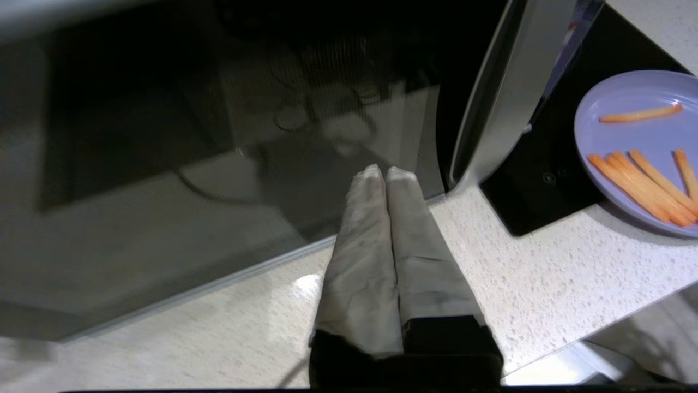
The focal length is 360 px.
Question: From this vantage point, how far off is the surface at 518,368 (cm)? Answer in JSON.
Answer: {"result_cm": 29.8}

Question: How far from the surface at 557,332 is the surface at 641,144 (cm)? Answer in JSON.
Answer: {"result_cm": 22.4}

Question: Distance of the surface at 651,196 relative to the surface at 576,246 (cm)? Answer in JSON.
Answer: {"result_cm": 8.7}

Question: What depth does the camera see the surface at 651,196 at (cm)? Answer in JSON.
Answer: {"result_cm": 33.8}

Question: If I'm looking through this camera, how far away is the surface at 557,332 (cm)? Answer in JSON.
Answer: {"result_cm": 30.8}

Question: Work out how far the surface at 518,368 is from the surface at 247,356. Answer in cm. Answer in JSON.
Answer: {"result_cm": 23.5}

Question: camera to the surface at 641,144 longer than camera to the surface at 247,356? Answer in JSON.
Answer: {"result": true}

